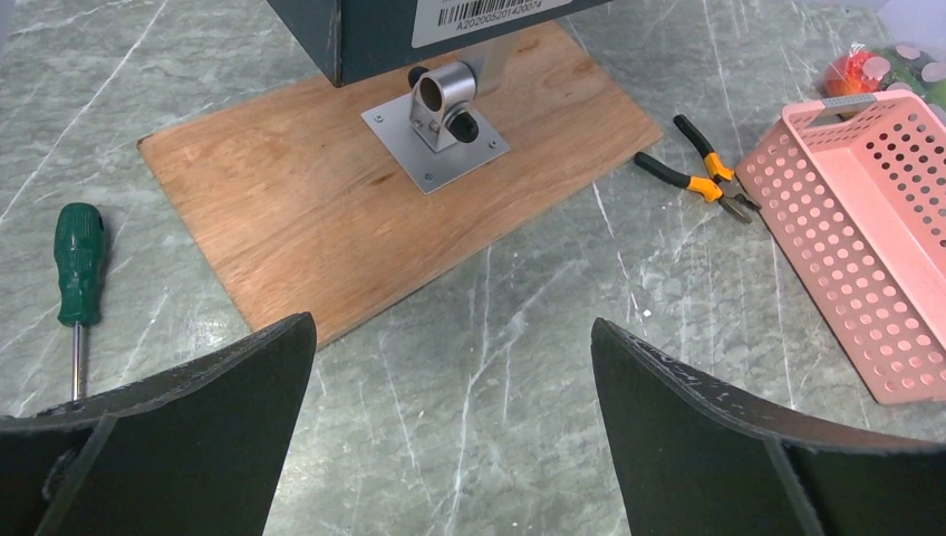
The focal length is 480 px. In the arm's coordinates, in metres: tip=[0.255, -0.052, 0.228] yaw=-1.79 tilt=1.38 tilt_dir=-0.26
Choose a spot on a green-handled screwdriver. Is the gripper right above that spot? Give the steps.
Green-handled screwdriver: at (80, 248)
Going straight down, the gripper lands at: (394, 437)
Error right in the image ≈ -0.225 m
Error up in the image ≈ 0.108 m
Image right, in the arm's axes = (cos(yaw), sin(yaw)) = (cos(-1.79), sin(-1.79)) = (-0.217, -0.976)
Image up, in the arm's axes = (-sin(yaw), cos(yaw)) = (0.976, -0.217)
Move = error right * image right + error up * image up = -0.225 * (-0.217, -0.976) + 0.108 * (0.976, -0.217) = (0.154, 0.196) m
Target = tip + move = (0.255, -0.052) + (0.154, 0.196) = (0.409, 0.144) m
Distance to move = sqrt(0.154^2 + 0.196^2) = 0.249 m
Lined up (within 0.02 m)? 0.249 >= 0.02, so no
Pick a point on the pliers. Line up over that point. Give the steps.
Pliers: at (721, 189)
Going straight down, the gripper lands at: (394, 437)
Error right in the image ≈ 0.312 m
Error up in the image ≈ 0.256 m
Image right, in the arm's axes = (cos(yaw), sin(yaw)) = (cos(-1.79), sin(-1.79)) = (-0.217, -0.976)
Image up, in the arm's axes = (-sin(yaw), cos(yaw)) = (0.976, -0.217)
Move = error right * image right + error up * image up = 0.312 * (-0.217, -0.976) + 0.256 * (0.976, -0.217) = (0.182, -0.360) m
Target = tip + move = (0.255, -0.052) + (0.182, -0.360) = (0.437, -0.412) m
Distance to move = sqrt(0.182^2 + (-0.360)^2) = 0.403 m
Already lined up (within 0.02 m)? 0.403 >= 0.02, so no
